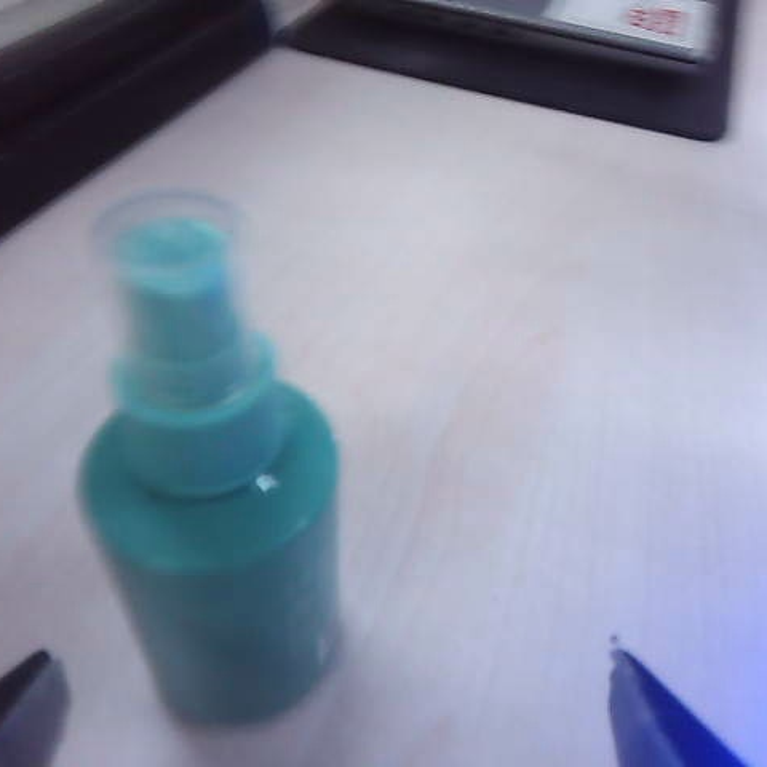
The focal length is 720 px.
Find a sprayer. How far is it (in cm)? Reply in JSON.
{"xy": [219, 561], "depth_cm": 11.5}
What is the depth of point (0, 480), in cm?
20.7
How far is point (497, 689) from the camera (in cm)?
17.3
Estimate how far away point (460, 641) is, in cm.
18.1
